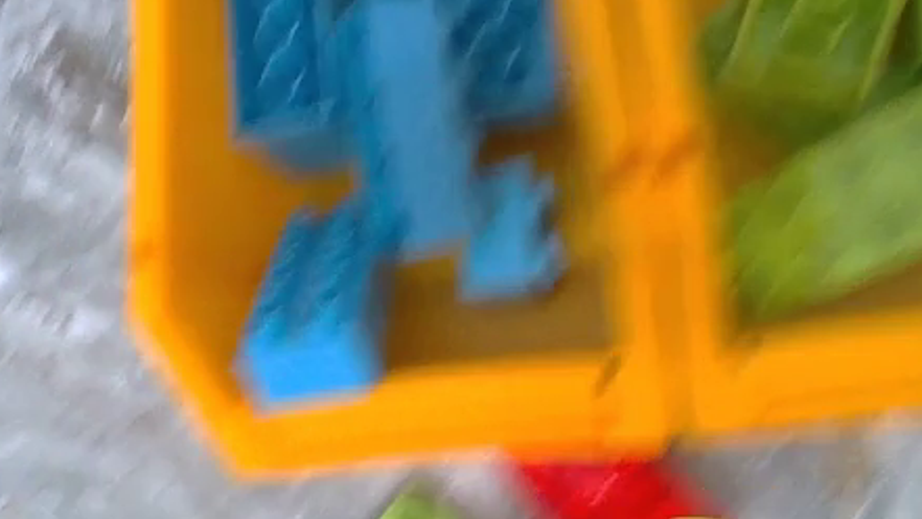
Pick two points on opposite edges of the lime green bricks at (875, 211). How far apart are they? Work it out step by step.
Physical span ≈ 3.5 cm
Edge pixels: (834, 132), (903, 266)
Apparent span = √((903 − 834)² + (266 − 132)²) = 151 px
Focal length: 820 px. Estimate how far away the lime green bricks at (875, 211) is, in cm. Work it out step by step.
Distance from the camera = focal length × physical span / apparent span = 820 × 3.5 / 151 = 19.0 cm
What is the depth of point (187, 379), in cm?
20.2
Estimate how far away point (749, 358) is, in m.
0.18
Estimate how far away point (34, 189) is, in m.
0.31
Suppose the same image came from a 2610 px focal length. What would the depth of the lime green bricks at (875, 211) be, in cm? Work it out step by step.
Distance from the camera = focal length × physical span / apparent span = 2610 × 3.5 / 151 = 60.5 cm
